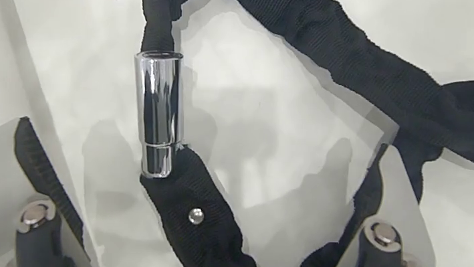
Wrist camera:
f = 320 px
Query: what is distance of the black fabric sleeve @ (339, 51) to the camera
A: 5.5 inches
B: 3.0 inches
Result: A
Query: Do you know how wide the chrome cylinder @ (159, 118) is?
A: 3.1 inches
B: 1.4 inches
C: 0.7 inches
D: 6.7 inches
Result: C
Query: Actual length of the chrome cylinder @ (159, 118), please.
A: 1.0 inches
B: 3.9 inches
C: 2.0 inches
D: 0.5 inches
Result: C
